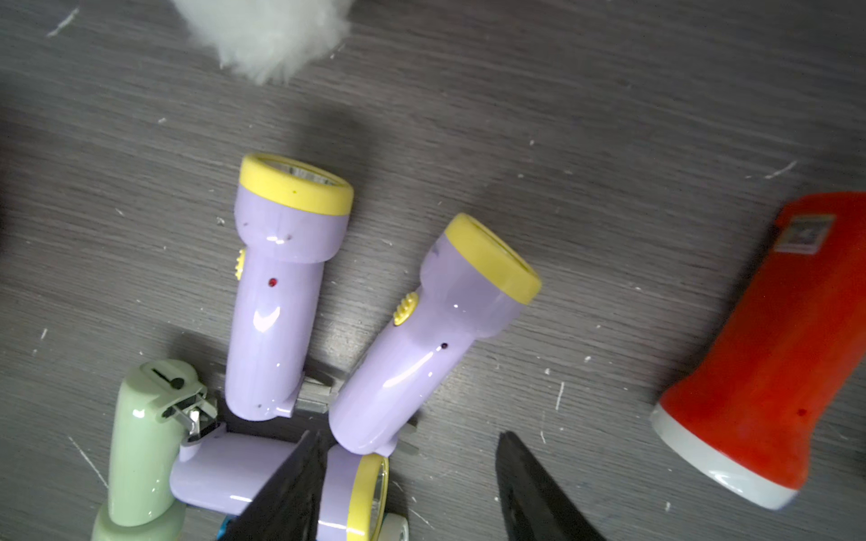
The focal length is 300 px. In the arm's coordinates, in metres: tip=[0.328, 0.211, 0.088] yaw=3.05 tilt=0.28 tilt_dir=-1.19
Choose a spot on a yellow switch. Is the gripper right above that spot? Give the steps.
Yellow switch: at (407, 307)
Going straight down, the gripper lands at: (430, 377)
Offset right in the image ≈ -0.012 m
Offset up in the image ≈ 0.028 m
Image right, in the arm's axes = (cos(yaw), sin(yaw)) = (cos(3.05), sin(3.05)) = (-0.996, 0.091)
Image up, in the arm's axes = (-sin(yaw), cos(yaw)) = (-0.091, -0.996)
Move = offset right · image right + offset up · image up = -0.012 · (-0.996, 0.091) + 0.028 · (-0.091, -0.996) = (0.009, -0.029) m
New position = tip + move = (0.328, 0.211) + (0.009, -0.029) = (0.337, 0.182) m
Length of the move = √(0.009² + (-0.029)²) = 0.030 m
Lined up (within 0.02 m)? 0.030 ≥ 0.02, so no
